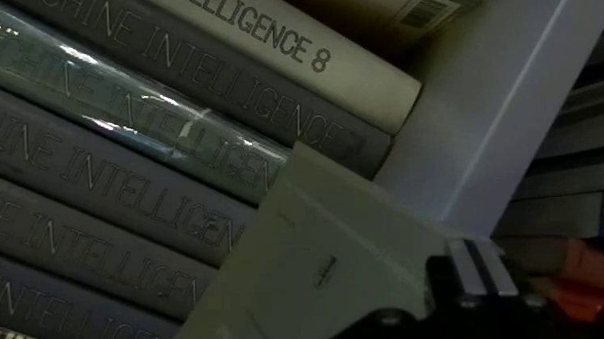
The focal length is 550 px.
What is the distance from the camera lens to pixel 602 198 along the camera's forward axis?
384 millimetres

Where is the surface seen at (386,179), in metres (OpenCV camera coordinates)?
(0.052, 0.006, 0.326)

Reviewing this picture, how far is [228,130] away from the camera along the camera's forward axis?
1.106 ft

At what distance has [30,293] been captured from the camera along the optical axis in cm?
32.3

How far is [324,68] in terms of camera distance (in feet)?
1.153

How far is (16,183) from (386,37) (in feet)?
0.877

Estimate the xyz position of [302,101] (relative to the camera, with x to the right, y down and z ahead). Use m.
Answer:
(0.002, -0.042, 0.346)

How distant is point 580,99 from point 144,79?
1.176ft

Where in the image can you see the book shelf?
[502,86]

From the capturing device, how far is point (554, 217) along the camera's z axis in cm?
42.4

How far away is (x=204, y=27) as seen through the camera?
34.2cm

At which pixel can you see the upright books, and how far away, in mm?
[62, 166], 324 mm

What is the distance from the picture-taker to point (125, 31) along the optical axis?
0.333 m

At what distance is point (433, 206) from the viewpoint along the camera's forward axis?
236 mm

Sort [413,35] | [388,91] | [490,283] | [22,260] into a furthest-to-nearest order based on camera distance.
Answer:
[413,35] > [388,91] > [22,260] > [490,283]

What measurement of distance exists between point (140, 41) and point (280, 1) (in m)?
0.086

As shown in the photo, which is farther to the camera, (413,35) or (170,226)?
(413,35)

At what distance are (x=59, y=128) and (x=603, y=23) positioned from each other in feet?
0.933

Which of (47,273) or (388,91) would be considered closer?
(47,273)
